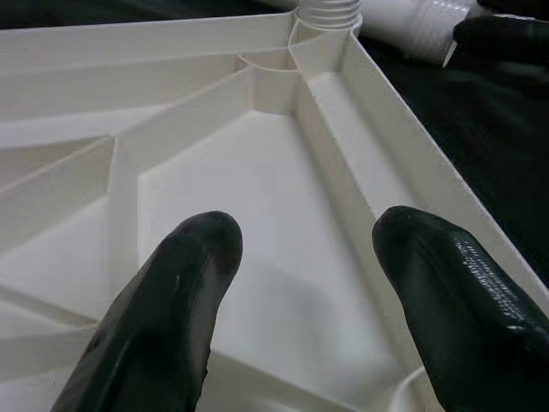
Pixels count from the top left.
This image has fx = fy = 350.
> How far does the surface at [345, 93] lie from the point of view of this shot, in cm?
approximately 24.2 cm
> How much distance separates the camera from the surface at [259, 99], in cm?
approximately 23.8 cm
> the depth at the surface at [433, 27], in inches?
approximately 11.0 in
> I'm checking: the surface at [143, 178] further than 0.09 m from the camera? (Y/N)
Y
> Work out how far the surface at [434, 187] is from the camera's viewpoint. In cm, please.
approximately 16.9 cm
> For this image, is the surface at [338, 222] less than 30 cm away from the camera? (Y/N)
Y
